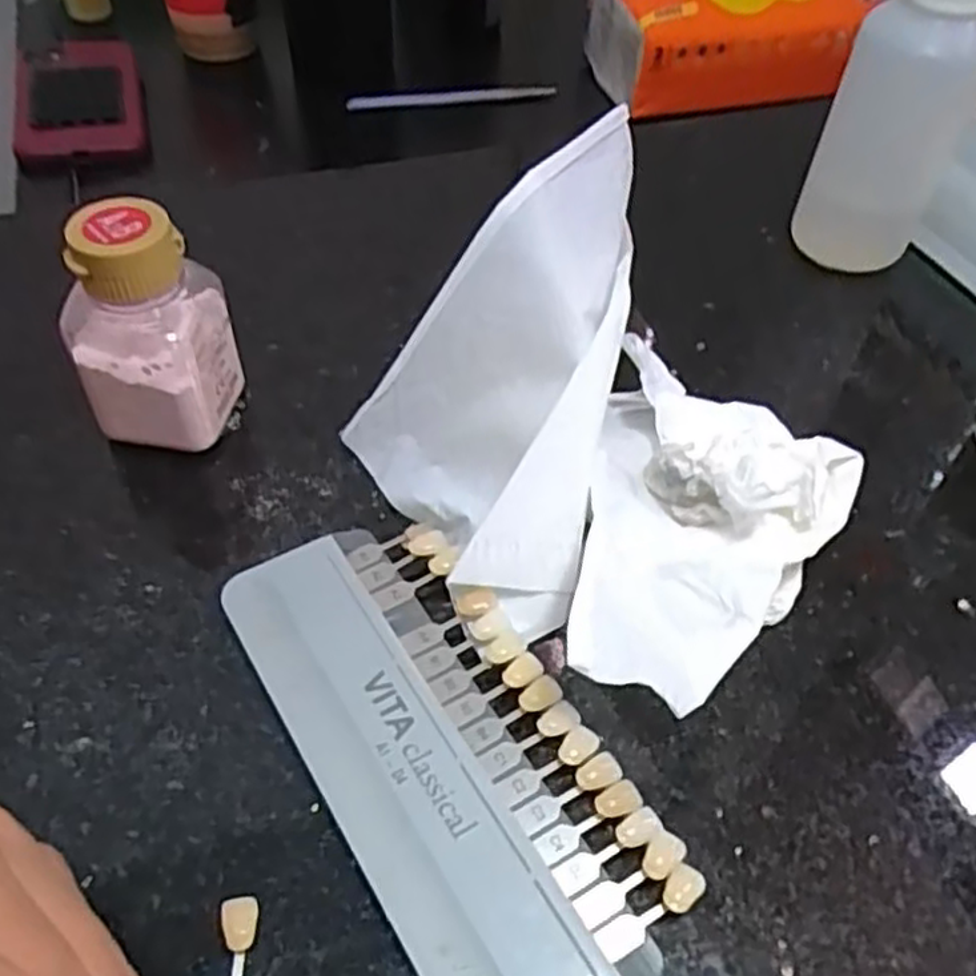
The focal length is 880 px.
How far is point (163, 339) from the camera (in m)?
0.259
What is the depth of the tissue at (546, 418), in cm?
25.5
